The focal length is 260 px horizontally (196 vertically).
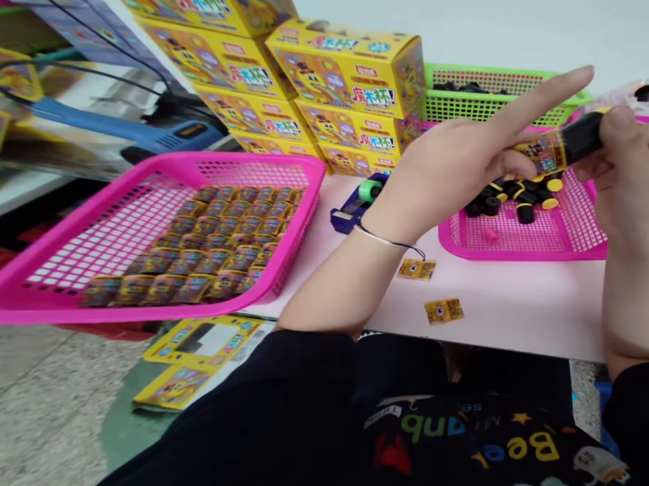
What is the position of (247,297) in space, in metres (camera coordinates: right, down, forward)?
(-0.071, 0.077, 0.354)

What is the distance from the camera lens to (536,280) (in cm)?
30.3

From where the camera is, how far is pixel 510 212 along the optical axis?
1.298 ft

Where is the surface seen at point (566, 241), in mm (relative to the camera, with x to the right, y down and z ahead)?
(380, -7, 315)

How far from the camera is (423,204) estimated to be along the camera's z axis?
168 mm

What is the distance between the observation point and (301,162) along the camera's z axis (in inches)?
20.61

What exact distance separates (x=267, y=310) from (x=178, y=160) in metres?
0.364

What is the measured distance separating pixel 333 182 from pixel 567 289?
528 mm

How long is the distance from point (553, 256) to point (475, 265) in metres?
0.132

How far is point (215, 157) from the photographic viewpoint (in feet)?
1.908

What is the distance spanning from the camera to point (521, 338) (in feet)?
0.872

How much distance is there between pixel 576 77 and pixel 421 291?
34.7cm

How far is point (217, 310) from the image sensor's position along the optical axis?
0.362 meters

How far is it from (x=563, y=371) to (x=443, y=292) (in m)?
0.334

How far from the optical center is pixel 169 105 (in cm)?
87.6

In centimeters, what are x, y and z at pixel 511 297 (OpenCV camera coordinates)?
(24.5, 10.7, 30.1)

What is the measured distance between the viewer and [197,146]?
0.685 m
